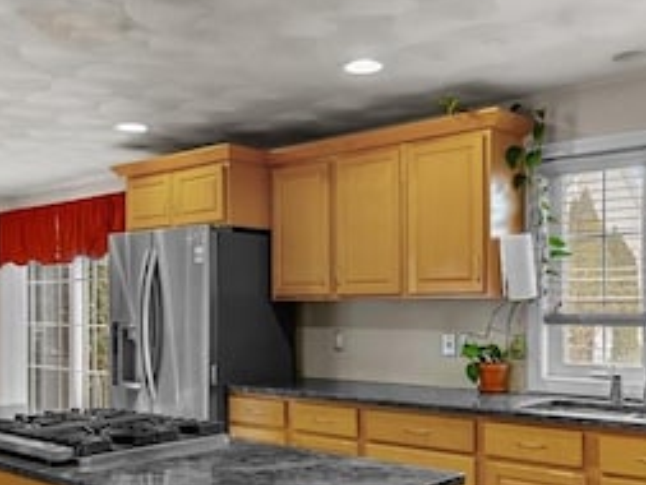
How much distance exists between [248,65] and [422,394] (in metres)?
1.71

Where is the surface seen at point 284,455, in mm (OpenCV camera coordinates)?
(-112, 617, 2351)

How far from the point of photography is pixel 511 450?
10.9 ft

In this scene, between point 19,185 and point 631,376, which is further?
point 19,185

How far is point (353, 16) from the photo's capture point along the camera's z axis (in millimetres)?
2997

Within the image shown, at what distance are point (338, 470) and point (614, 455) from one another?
1.40 metres

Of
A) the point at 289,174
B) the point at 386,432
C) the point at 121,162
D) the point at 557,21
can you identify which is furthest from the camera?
the point at 121,162

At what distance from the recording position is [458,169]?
3903 mm

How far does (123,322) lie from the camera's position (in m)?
4.78

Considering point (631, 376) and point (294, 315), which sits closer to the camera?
point (631, 376)

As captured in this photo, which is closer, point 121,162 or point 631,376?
point 631,376

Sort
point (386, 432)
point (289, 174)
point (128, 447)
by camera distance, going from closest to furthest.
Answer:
point (128, 447) < point (386, 432) < point (289, 174)

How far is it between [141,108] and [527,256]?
6.66 ft

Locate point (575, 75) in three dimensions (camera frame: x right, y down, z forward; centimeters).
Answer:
(111, -73, 375)

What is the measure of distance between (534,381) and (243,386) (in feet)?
4.92

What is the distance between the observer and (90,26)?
10.0 feet

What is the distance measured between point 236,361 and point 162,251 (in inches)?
29.4

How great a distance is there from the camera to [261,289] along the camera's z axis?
466 centimetres

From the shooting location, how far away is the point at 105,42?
10.5ft

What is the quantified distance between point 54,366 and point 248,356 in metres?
3.07

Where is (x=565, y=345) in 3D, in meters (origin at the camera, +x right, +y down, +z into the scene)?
(1.15, 0.50, 3.96)

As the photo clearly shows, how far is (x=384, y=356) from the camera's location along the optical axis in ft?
14.9

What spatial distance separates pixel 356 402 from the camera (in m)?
3.83
